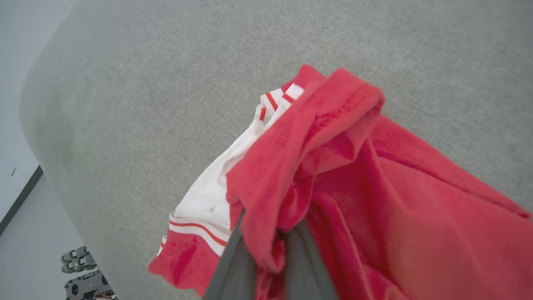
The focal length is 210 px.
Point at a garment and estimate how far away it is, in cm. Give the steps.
Location: (195, 240)
Endpoints: (172, 283), (265, 93)
Size in the image = sqrt((265 - 172)^2 + (283 - 93)^2) = 212 px
True size: about 16.1 cm
Distance from the camera = focal length * true size / size in the image = 210 * 16.1 / 212 = 15.9 cm
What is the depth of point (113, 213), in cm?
21.7
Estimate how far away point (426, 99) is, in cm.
14.8
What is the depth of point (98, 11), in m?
0.30
